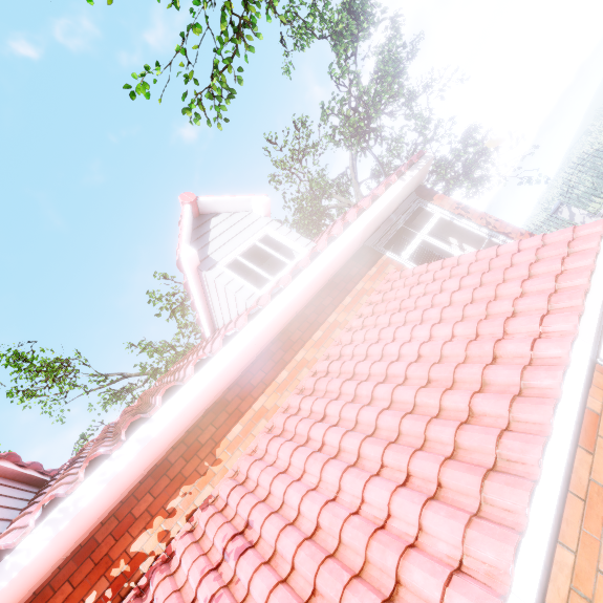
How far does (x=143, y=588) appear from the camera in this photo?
11.4ft

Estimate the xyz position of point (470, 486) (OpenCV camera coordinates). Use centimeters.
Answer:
(114, 125, 229)

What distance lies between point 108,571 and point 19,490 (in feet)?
8.93

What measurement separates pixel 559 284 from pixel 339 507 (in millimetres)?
3013

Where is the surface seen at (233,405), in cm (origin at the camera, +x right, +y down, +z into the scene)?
(-95, 144, 470)

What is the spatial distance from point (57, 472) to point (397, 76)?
1322 cm

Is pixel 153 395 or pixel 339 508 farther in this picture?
pixel 153 395

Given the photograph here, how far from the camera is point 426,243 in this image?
29.7ft

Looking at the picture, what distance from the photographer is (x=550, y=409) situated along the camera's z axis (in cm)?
237

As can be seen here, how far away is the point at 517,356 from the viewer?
117 inches

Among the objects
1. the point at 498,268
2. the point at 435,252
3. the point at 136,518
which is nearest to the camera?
the point at 136,518

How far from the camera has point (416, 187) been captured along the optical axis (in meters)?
8.01

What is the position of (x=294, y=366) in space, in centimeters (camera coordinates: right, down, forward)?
(-11, 98, 510)

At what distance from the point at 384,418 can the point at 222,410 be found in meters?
2.36

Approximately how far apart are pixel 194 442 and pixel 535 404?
12.5 ft

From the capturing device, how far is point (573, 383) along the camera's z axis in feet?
8.41

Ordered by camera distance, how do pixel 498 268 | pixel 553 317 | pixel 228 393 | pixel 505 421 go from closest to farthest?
pixel 505 421
pixel 553 317
pixel 498 268
pixel 228 393

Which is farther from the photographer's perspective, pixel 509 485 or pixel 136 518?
pixel 136 518

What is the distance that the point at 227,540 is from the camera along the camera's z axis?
3.22 meters

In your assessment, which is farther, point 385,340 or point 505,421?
point 385,340

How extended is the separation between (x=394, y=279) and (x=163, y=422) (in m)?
4.32

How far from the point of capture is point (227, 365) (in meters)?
4.42

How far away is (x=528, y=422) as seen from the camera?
2455 millimetres
